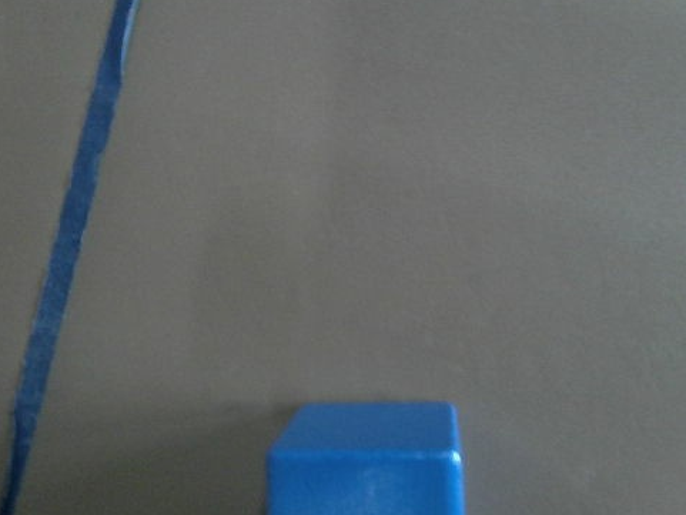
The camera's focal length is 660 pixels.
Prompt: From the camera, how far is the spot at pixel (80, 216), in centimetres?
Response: 23.0 centimetres

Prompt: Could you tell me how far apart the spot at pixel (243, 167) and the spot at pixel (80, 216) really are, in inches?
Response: 2.3 inches

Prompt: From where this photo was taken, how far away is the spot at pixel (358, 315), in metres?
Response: 0.218 metres

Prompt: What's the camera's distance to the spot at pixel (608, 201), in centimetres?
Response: 20.5 centimetres

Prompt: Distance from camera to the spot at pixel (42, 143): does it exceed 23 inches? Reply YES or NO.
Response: NO

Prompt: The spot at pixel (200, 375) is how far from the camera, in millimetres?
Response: 226 millimetres

